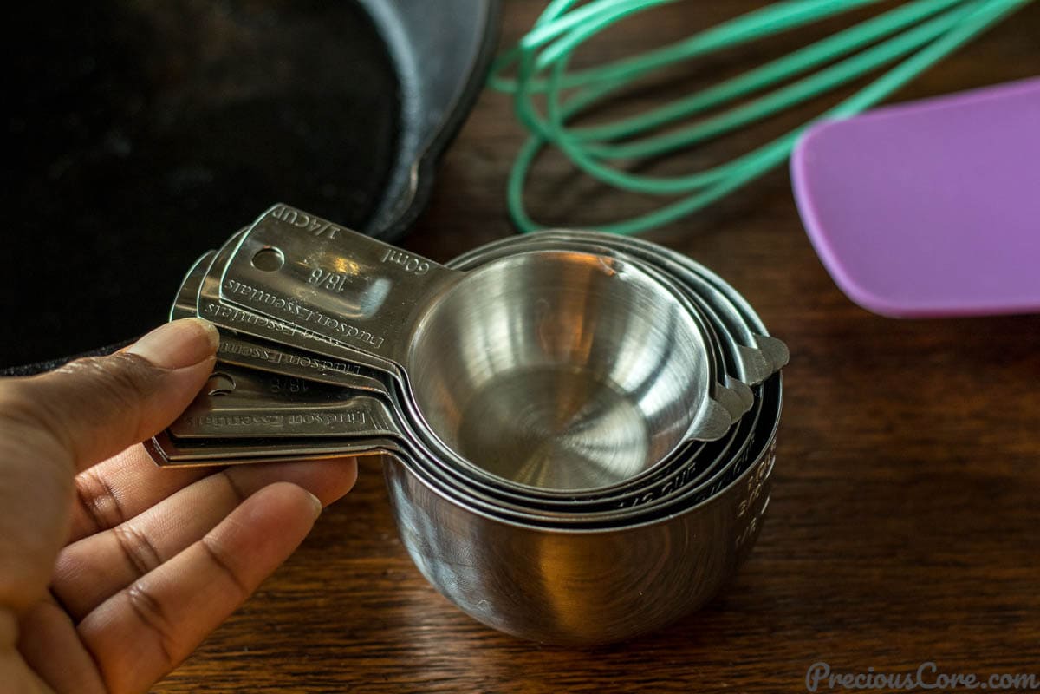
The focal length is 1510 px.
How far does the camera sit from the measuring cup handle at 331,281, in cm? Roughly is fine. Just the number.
30

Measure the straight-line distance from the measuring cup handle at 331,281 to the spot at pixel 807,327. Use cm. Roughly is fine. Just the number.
13

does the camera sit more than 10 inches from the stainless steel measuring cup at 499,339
yes

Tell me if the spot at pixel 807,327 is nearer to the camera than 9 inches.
no

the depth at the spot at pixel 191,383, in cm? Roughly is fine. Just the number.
29

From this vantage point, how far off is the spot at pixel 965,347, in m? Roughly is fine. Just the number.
0.37

